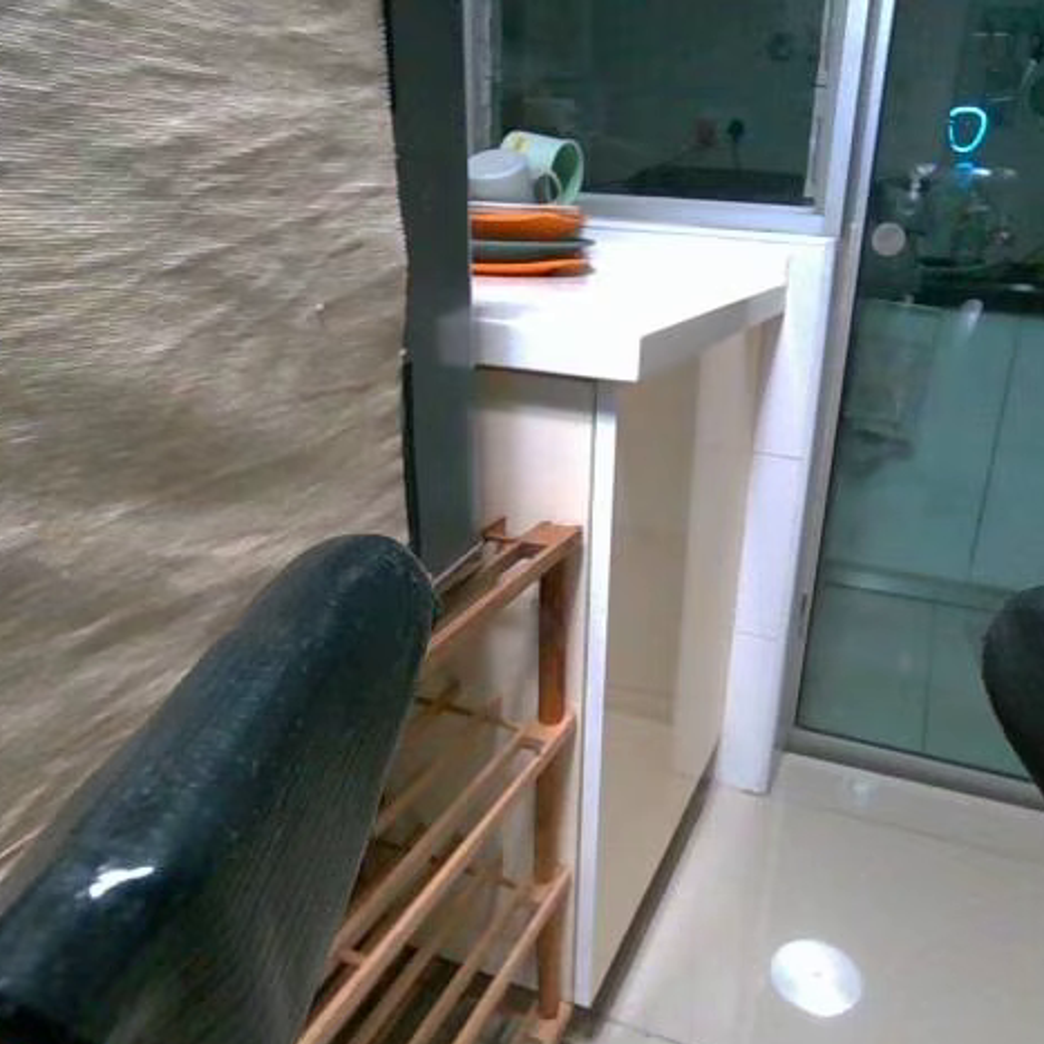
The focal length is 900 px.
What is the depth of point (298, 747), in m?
0.067
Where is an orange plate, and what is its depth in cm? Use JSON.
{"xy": [568, 267], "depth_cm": 103.3}
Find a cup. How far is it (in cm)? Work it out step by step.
Pixel: (548, 155)
Opposite edges: (528, 132), (581, 191)
Size in the image = √((581 - 528)² + (191 - 132)²) = 79 px
True size ≈ 8.7 cm
Depth = focal length × true size / size in the image = 900 × 8.7 / 79 = 99.1 cm
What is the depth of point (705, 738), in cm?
116.1
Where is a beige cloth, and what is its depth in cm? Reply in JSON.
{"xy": [166, 235], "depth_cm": 32.5}
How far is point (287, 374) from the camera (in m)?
0.392
